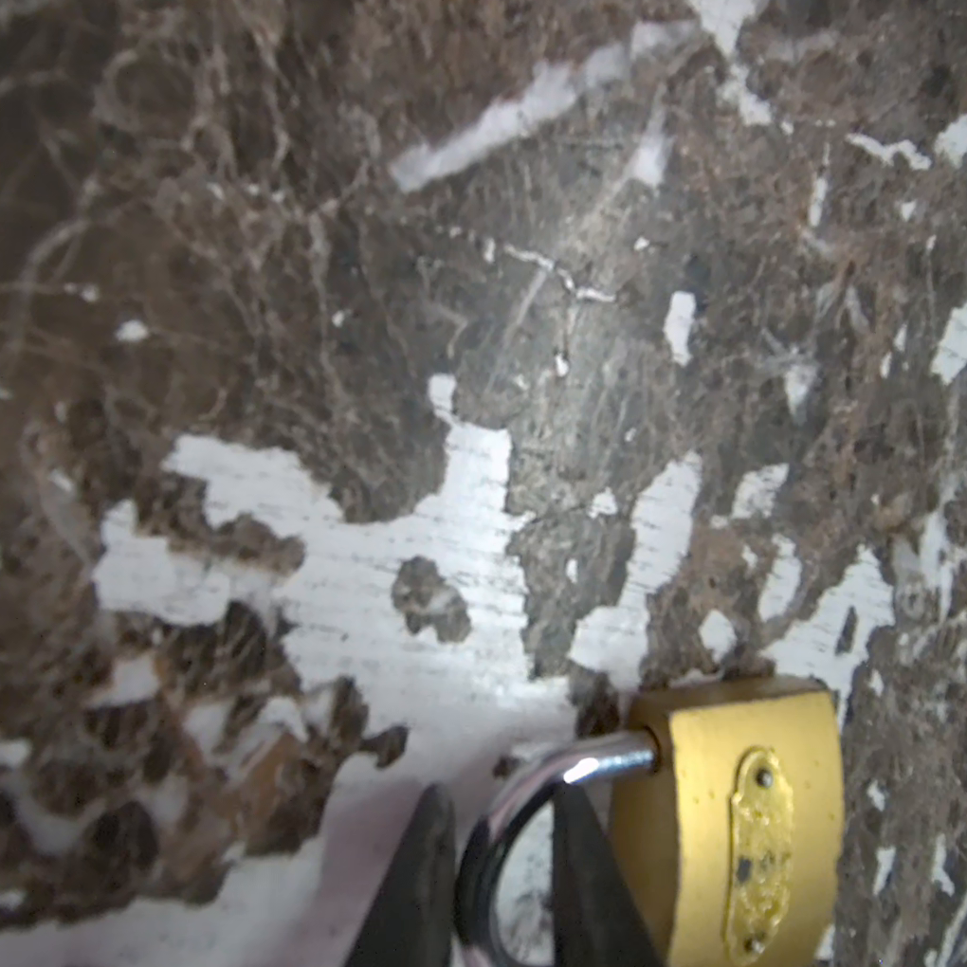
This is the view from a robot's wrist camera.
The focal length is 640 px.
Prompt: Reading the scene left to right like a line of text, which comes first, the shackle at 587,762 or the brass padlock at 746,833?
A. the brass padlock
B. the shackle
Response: B. the shackle

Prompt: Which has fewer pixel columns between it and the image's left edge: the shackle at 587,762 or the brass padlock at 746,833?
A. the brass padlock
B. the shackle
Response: B. the shackle

